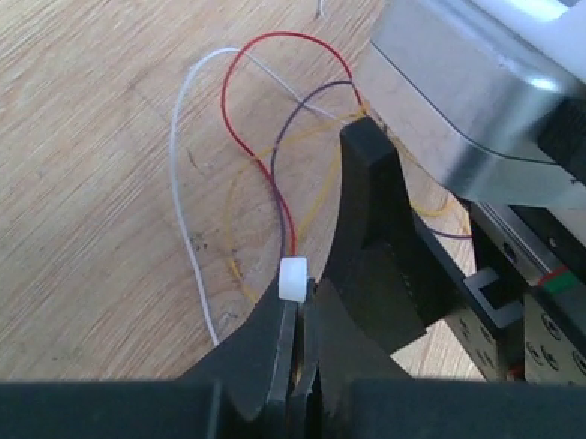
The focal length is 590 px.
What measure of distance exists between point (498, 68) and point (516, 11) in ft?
0.047

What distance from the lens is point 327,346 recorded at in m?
0.095

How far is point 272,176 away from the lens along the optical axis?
29.9 centimetres

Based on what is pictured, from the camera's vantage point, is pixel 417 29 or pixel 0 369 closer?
pixel 417 29

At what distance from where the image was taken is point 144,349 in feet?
0.738

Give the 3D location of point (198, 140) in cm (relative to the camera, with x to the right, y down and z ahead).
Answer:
(-4.6, -3.9, 28.9)

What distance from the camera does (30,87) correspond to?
26.2 centimetres

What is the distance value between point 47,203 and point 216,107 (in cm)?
10.4

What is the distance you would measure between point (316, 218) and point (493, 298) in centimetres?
13.1

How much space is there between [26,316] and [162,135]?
10.8 centimetres

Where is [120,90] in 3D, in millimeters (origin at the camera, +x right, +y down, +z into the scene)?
(-83, -62, 283)

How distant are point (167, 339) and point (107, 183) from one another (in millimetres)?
74

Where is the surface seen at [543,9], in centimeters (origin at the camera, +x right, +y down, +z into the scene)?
(4.2, -3.5, 9.7)

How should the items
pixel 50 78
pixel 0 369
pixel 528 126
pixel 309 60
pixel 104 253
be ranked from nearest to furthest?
pixel 528 126
pixel 0 369
pixel 104 253
pixel 50 78
pixel 309 60

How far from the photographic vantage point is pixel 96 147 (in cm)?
26.1

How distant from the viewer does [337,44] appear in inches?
15.03

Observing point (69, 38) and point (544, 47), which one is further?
point (69, 38)

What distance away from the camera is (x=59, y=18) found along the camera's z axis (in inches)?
11.35

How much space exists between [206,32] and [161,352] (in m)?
0.189

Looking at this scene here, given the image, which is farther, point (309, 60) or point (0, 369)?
point (309, 60)

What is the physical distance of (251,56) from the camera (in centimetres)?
33.8

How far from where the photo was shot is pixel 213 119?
0.986ft

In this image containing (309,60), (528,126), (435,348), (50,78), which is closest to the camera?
(528,126)
